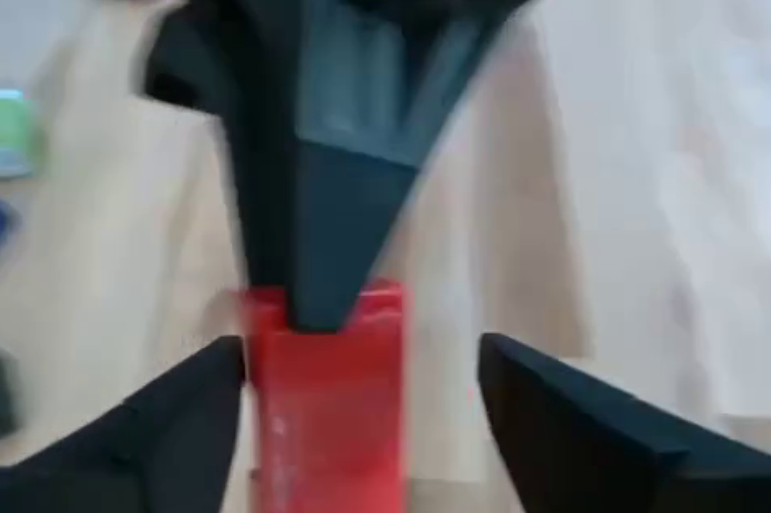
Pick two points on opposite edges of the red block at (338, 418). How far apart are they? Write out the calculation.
Physical size ≈ 3.0 cm
Endpoints: (258, 420), (400, 418)
Size in the image = √((400 - 258)² + (420 - 418)²) = 142 px
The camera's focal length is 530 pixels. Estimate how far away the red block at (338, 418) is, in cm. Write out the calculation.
Distance from the camera = focal length · physical size / size in the image = 530 · 3.0 / 142 = 11.2 cm
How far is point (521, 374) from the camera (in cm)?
8.6
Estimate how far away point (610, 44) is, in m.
0.292
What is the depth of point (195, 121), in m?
0.290
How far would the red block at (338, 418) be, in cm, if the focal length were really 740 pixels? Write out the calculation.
Distance from the camera = focal length · physical size / size in the image = 740 · 3.0 / 142 = 15.6 cm
